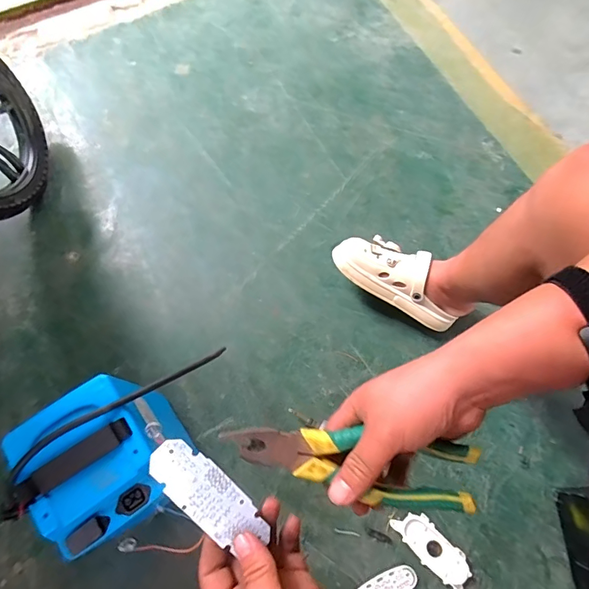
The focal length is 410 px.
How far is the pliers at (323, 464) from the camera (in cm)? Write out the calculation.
Edge pixels: (239, 452), (472, 497)
True size across the view ≈ 18.3 cm
Apparent size = √((472 − 239)² + (497 − 452)²) = 237 px
Distance = focal length × true size ÷ apparent size = 410 × 18.3 ÷ 237 = 31.7 cm
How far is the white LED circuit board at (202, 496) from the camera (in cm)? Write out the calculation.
Edge pixels: (163, 441), (266, 545)
True size across the view ≈ 10.8 cm
Apparent size = √((266 − 163)² + (545 − 441)²) = 146 px
Distance = focal length × true size ÷ apparent size = 410 × 10.8 ÷ 146 = 30.3 cm
